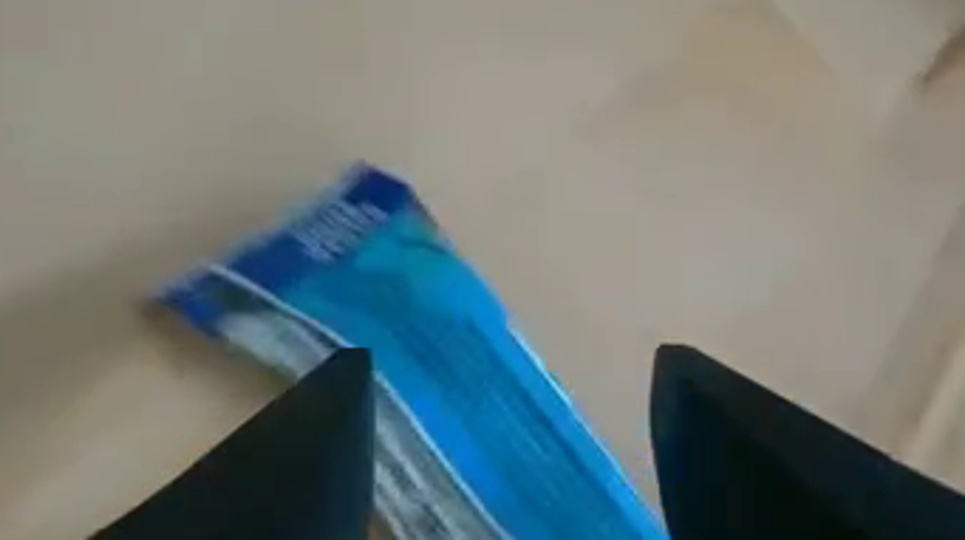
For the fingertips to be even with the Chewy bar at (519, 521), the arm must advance 0.8 cm.
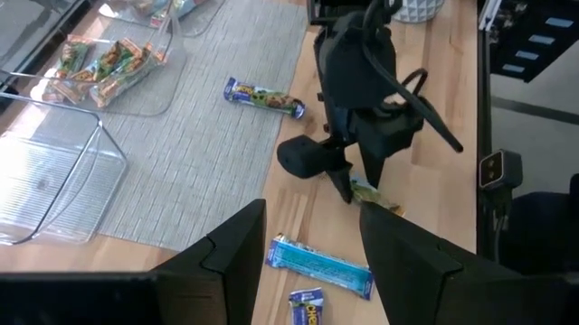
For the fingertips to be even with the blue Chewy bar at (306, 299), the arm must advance 17.5 cm.
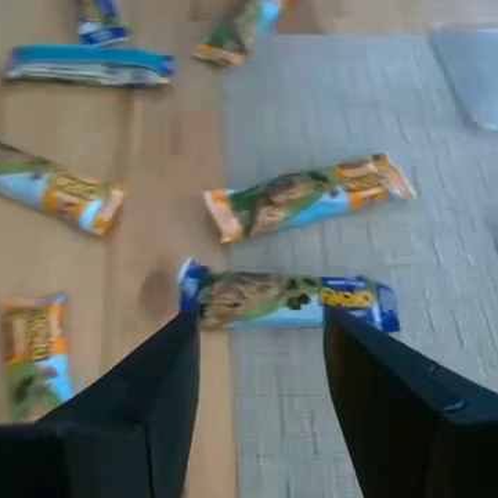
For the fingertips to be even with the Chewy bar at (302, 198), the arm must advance 19.4 cm.
